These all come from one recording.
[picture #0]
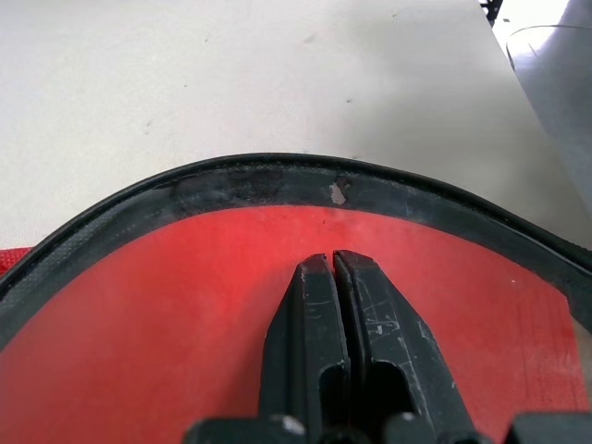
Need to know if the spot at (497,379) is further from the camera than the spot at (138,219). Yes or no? no
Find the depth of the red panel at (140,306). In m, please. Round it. In this image, the depth of the red panel at (140,306) is roughly 0.10 m.
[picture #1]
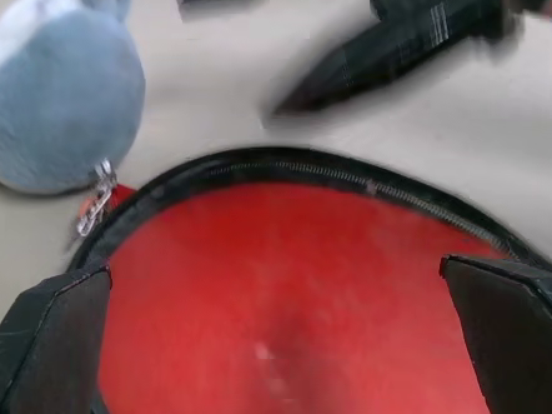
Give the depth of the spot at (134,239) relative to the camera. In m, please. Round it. As far as I can tell, the spot at (134,239) is 0.18 m from the camera.
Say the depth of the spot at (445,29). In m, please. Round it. As far as I can tell, the spot at (445,29) is 0.14 m from the camera.
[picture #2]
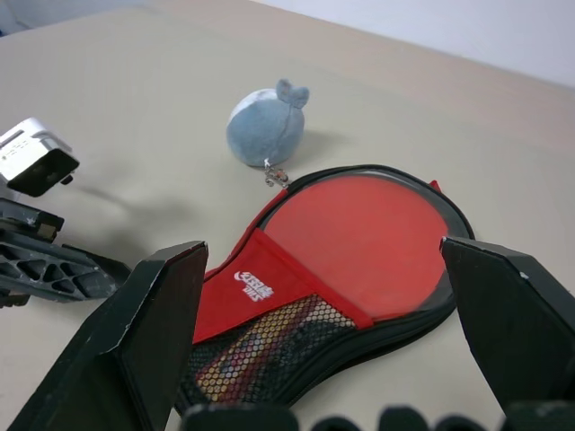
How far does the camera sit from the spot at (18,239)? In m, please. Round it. In camera coordinates, the spot at (18,239) has a depth of 0.20 m.
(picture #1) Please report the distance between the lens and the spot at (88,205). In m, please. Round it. The camera sees the spot at (88,205) at a depth of 0.20 m.
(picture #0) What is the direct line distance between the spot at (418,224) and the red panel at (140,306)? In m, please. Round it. The distance of the spot at (418,224) from the red panel at (140,306) is about 0.09 m.
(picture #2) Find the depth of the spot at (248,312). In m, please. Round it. Looking through the camera, the spot at (248,312) is about 0.22 m away.
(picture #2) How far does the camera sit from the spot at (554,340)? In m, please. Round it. The camera is separated from the spot at (554,340) by 0.06 m.
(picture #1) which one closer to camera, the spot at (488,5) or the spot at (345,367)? The spot at (488,5) and the spot at (345,367) differ in depth, and the closer of them is the spot at (488,5).
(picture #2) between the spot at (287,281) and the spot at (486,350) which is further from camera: Checking the spot at (287,281) against the spot at (486,350), the farther from the camera turns out to be the spot at (287,281).
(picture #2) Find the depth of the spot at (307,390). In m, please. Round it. From the lens, the spot at (307,390) is about 0.20 m away.
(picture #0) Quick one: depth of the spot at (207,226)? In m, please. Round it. The photo places the spot at (207,226) at a depth of 0.12 m.
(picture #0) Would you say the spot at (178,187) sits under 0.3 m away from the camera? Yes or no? yes
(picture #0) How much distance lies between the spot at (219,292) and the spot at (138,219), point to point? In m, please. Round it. The spot at (219,292) and the spot at (138,219) are 0.04 m apart.
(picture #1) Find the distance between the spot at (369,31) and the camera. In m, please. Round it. The estimated depth of the spot at (369,31) from the camera is 0.14 m.
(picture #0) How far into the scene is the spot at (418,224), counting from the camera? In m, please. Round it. Along the camera's viewing axis, the spot at (418,224) is 0.12 m out.
